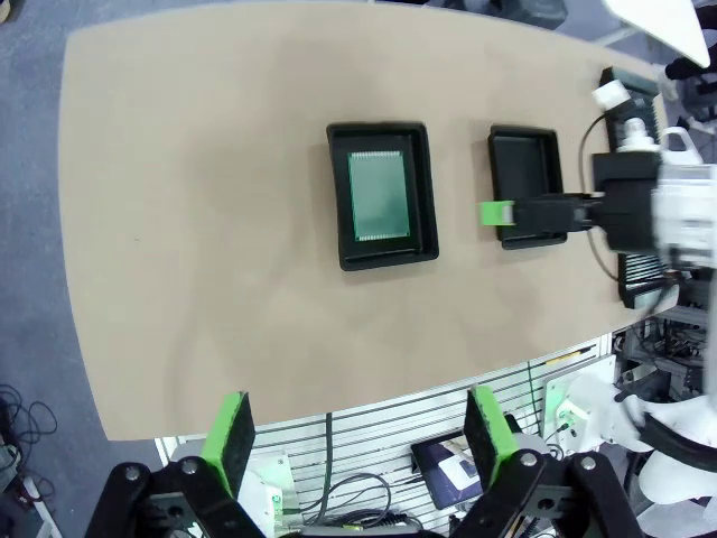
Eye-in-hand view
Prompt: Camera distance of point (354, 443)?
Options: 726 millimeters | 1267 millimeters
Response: 726 millimeters

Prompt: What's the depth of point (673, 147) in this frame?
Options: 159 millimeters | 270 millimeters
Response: 270 millimeters

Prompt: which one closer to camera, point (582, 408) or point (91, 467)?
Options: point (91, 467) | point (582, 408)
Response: point (582, 408)

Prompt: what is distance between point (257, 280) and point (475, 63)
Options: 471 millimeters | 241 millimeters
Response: 471 millimeters

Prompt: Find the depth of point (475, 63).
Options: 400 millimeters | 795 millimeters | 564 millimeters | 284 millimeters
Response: 564 millimeters

